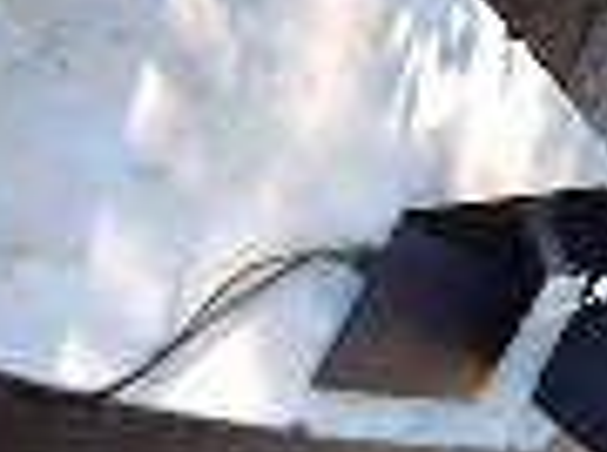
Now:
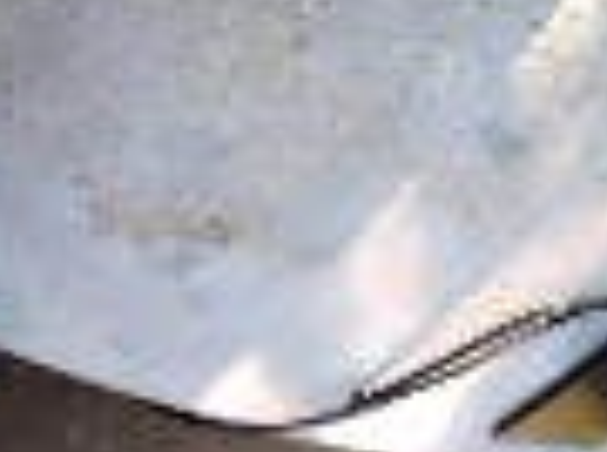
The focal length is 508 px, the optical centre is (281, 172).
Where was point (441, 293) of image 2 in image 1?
[170, 266]
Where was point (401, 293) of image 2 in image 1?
[144, 270]
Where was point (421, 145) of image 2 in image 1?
[100, 183]
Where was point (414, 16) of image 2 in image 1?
[65, 127]
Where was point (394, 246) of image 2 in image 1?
[117, 241]
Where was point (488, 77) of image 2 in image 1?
[118, 141]
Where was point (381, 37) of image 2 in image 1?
[54, 140]
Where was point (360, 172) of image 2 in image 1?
[75, 203]
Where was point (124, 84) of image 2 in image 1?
out of view
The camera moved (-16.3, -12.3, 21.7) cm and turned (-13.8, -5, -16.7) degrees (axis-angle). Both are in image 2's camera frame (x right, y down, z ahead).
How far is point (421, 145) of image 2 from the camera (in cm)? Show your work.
Same point in image 1: (100, 183)
Lens distortion: too large to triangulate
Estimated depth ≈ 21.2 cm
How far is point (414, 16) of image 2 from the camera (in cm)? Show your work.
Same point in image 1: (65, 127)
Lens distortion: too large to triangulate
Estimated depth ≈ 17.7 cm
